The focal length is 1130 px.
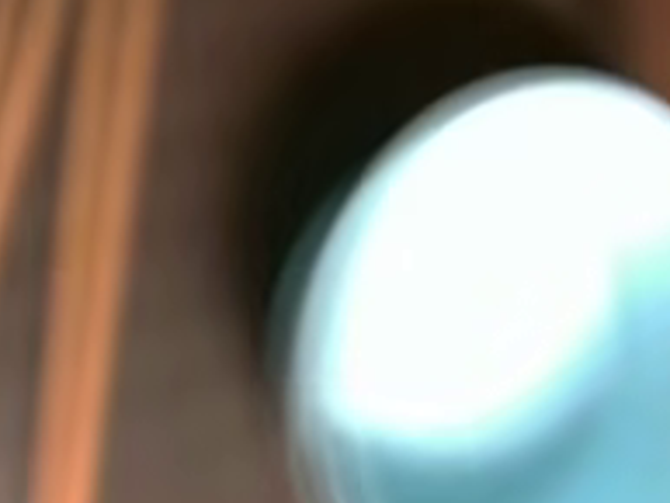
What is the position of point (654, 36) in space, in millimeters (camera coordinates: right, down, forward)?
(89, -60, 321)

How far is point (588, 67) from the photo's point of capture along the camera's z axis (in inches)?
12.14

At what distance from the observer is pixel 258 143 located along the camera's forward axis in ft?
0.843

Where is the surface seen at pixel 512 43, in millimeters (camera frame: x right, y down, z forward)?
(45, -54, 293)

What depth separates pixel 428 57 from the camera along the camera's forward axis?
280mm

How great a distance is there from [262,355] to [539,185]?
83 millimetres

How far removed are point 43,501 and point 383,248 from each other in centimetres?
9.7

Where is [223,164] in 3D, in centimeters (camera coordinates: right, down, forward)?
(-2.6, -2.0, 25.3)

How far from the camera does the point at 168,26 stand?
240 mm

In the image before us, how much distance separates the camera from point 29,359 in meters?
0.235

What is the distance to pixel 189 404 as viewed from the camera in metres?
0.258

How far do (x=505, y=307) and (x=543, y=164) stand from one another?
0.122 ft

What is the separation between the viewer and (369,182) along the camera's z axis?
0.867ft

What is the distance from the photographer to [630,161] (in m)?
0.282

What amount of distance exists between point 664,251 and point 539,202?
3.4 cm

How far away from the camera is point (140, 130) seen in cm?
24.0
